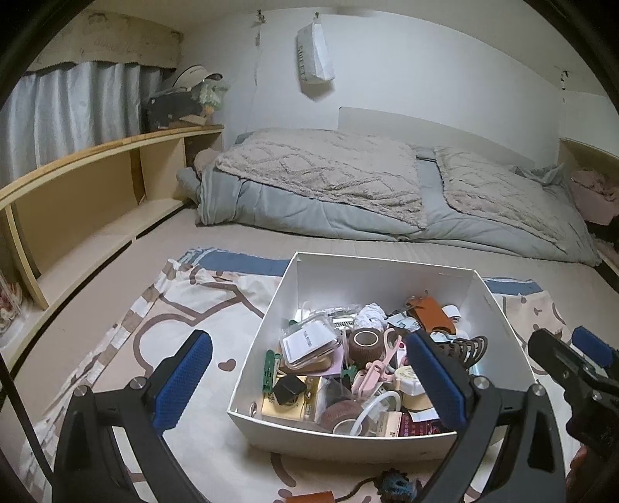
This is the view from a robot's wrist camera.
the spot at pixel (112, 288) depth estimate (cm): 39.3
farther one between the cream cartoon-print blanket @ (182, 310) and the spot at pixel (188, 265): spot at pixel (188, 265)
